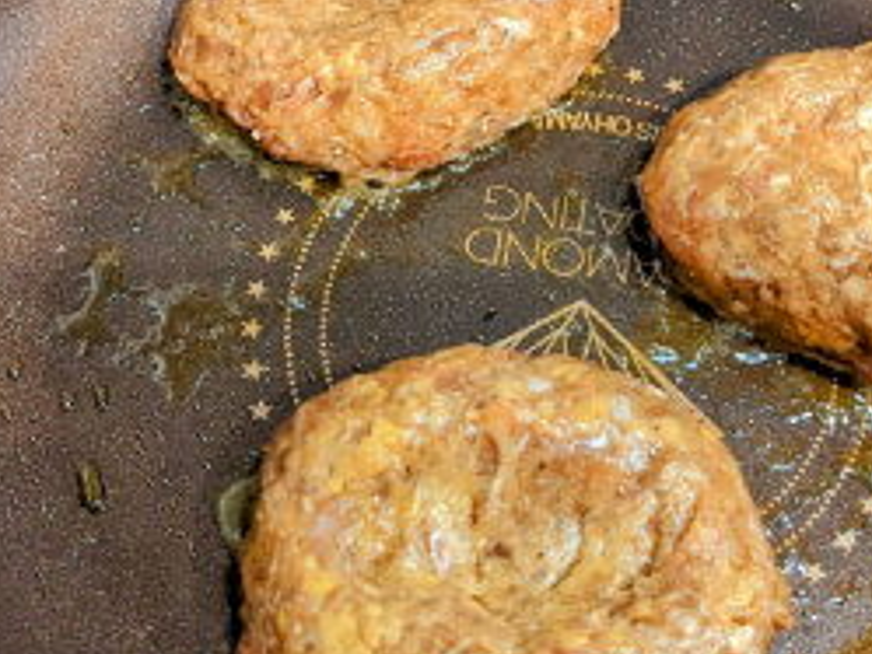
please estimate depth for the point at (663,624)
Maybe 30.1 centimetres.

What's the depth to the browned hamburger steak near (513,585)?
The browned hamburger steak near (513,585) sits about 31.6 centimetres away.

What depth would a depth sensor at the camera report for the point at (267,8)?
About 35.7 centimetres from the camera.

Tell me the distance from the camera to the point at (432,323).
Approximately 35.2 centimetres.

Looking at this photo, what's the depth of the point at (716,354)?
Its depth is about 35.3 centimetres.

